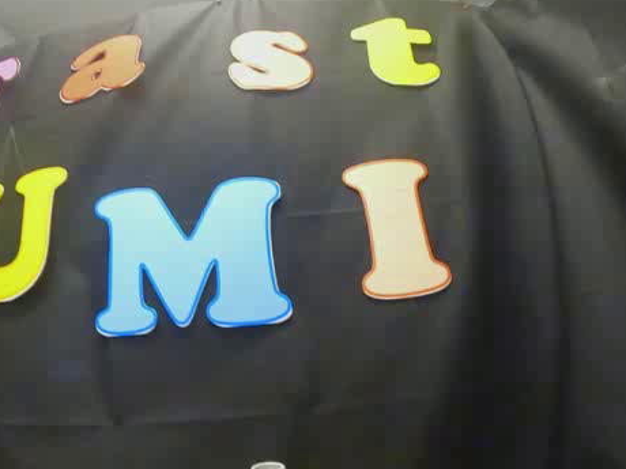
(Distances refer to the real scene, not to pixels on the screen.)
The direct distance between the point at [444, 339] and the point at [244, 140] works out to 53.9cm.
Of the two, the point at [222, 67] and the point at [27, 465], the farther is the point at [222, 67].
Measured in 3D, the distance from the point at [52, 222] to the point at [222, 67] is 49.1cm.
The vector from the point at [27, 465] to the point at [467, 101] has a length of 118.8cm.
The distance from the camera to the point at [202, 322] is 69.7cm.
